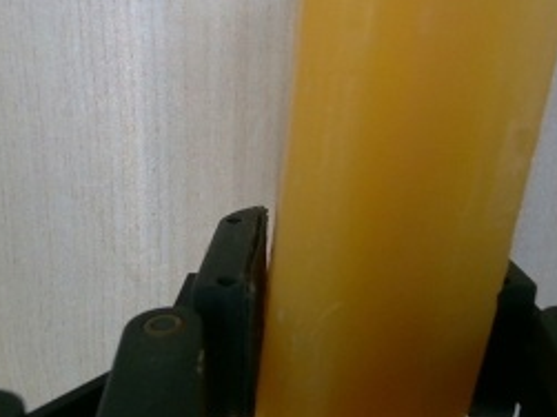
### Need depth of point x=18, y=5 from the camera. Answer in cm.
12.0 centimeters

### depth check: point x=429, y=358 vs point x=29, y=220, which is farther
Point x=29, y=220

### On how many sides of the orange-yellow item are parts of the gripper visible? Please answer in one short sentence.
Parts of the gripper are visible on two sides.

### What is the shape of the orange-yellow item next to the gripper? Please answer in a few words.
Long with straight sides

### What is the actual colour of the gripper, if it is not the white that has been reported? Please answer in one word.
Black

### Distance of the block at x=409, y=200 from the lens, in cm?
6.0 centimeters

